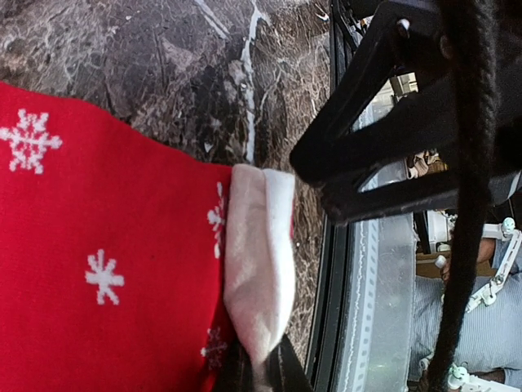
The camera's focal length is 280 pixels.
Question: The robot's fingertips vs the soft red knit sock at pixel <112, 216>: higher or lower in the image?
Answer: Lower.

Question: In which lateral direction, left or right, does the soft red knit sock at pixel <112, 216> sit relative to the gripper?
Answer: Left.

